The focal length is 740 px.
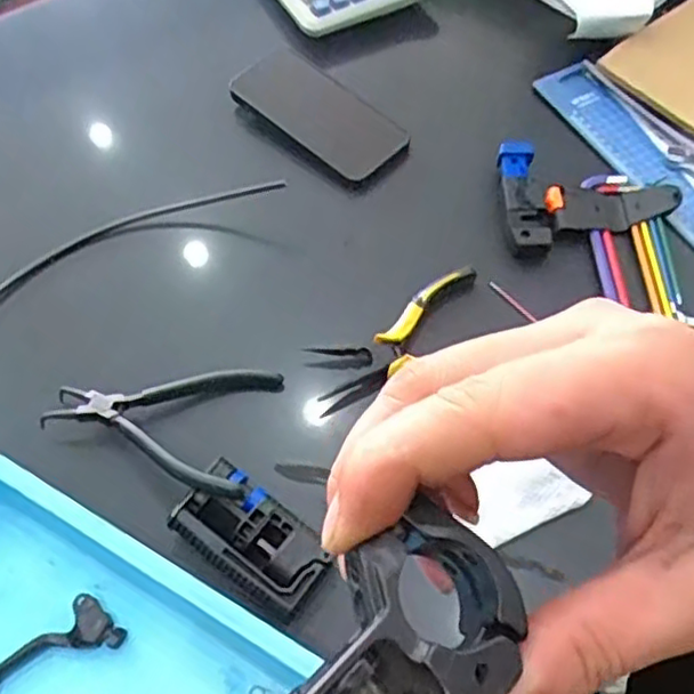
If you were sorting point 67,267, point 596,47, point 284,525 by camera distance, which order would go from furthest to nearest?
point 596,47 > point 67,267 > point 284,525

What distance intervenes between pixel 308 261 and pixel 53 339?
0.713ft

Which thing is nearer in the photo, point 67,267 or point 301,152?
point 67,267

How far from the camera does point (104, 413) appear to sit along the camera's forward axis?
1.650 ft

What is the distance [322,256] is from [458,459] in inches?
19.32

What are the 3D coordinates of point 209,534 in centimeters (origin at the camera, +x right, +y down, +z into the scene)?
(-8.5, 11.6, 46.0)

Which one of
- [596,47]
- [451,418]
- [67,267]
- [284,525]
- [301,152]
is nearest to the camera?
[451,418]

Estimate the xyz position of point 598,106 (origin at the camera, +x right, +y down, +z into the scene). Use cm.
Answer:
(23.2, -22.2, 68.5)

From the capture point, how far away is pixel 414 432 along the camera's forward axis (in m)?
0.152

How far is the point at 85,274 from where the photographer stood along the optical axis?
0.597m

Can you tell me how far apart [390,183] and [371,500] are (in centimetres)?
50.3

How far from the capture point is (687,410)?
0.152m

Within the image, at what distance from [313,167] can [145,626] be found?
391mm

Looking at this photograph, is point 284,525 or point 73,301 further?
point 73,301

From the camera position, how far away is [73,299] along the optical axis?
1.959 ft

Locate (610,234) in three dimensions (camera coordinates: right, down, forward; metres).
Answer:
(0.214, -0.091, 0.603)

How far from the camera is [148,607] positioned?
46.2 centimetres

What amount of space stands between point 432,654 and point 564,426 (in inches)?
2.07

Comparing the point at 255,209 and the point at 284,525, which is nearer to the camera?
the point at 284,525

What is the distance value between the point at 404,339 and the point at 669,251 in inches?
9.28

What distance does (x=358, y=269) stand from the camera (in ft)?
2.063

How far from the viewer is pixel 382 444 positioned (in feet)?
0.502

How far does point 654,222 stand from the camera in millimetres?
608
